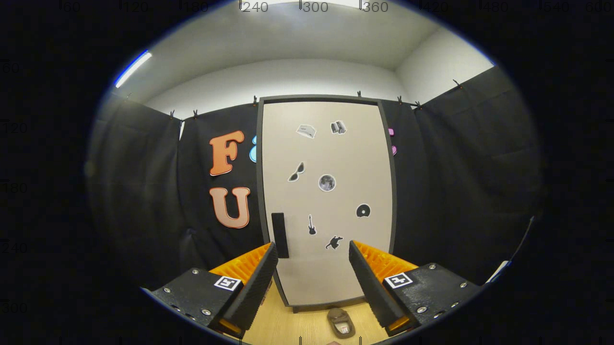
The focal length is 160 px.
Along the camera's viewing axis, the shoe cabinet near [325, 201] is 14.9 inches out.
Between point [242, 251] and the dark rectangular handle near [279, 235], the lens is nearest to the dark rectangular handle near [279, 235].
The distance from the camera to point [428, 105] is 31.1 inches.
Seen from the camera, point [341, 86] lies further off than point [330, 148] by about 27.8 inches.
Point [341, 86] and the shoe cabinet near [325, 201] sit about 47.9 inches from each other.
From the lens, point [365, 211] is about 15.1 inches away.
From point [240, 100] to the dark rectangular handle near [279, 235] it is 47.9 inches.
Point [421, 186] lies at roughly 35.5 inches from the camera.
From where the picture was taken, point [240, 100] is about 40.4 inches away.
